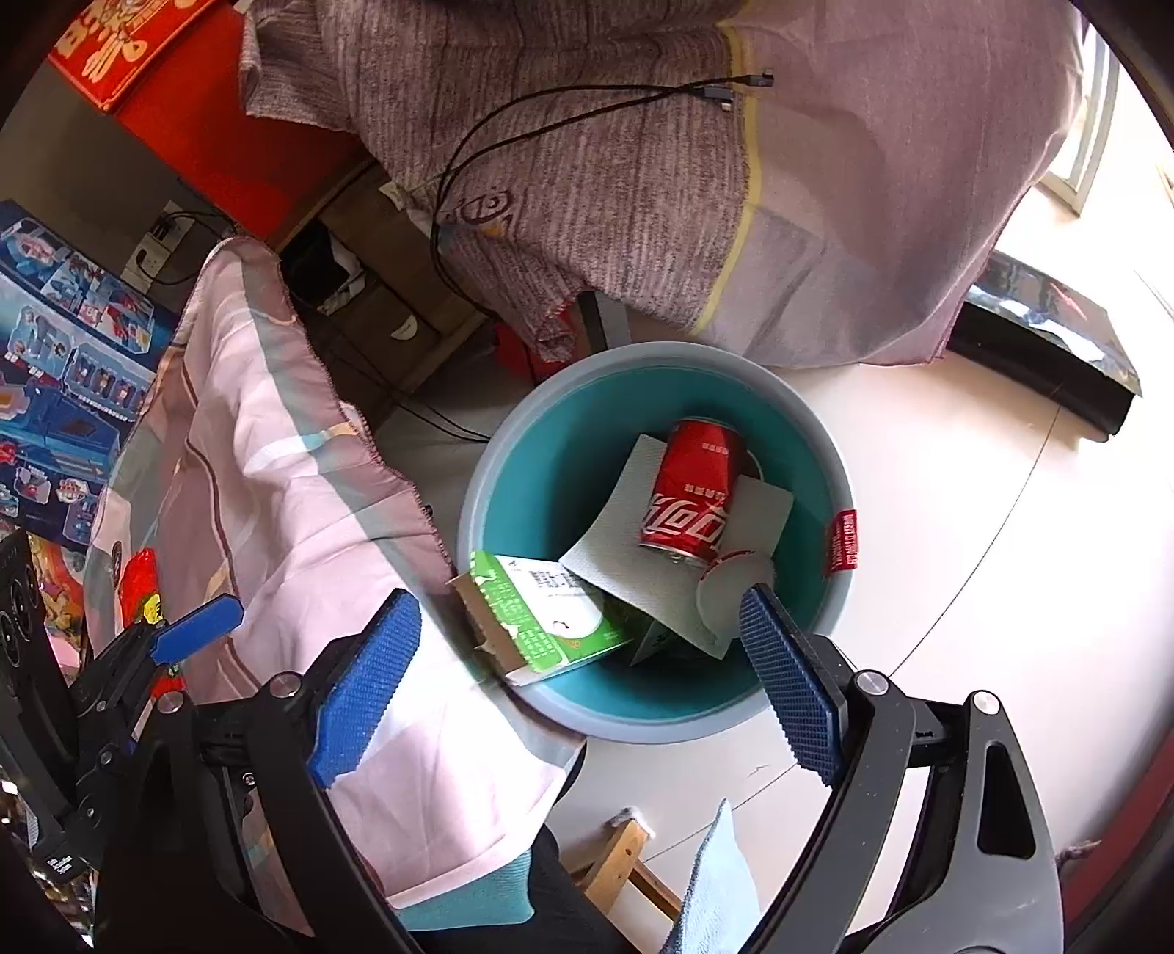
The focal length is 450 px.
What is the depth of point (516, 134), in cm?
30.3
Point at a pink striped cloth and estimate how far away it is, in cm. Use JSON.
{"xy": [294, 478], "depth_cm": 22.9}
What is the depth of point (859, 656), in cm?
51.5
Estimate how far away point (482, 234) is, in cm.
34.1
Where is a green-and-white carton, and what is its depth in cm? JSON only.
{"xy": [547, 613], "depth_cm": 23.4}
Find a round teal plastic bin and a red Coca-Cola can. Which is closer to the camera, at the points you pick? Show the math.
Round teal plastic bin: at (687, 715), depth: about 20.8 cm
Red Coca-Cola can: at (690, 496), depth: about 28.5 cm
Compare the depths: 20.8 < 28.5
Closer: round teal plastic bin
